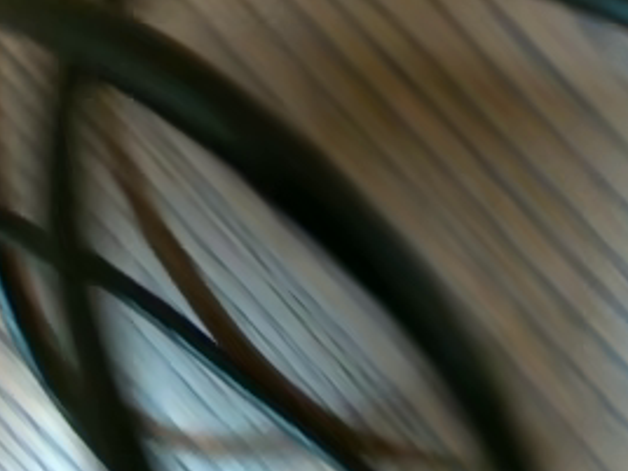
Operator: What's the distance to pixel x=235, y=10 from the camera position? I need it in meters. Tell me briefly.
Robot: About 0.131 m from the camera.
Operator: What's the distance to pixel x=106, y=453 from the camera position? I need it in meters. Tell me briefly.
Robot: About 0.157 m from the camera.
Operator: What's the distance to pixel x=408, y=277 from the camera position? I need it in meters. Tell me briefly.
Robot: About 0.135 m from the camera.
Operator: What's the distance to pixel x=521, y=45 from the camera position? I need it in meters. Tell me briefly.
Robot: About 0.123 m from the camera.
Operator: What's the distance to pixel x=115, y=308 from the camera position? I need it in meters. Tell me briefly.
Robot: About 0.148 m from the camera.
Operator: What's the distance to pixel x=315, y=268 from the camera position? I need it in meters. Tell me briefly.
Robot: About 0.138 m from the camera.
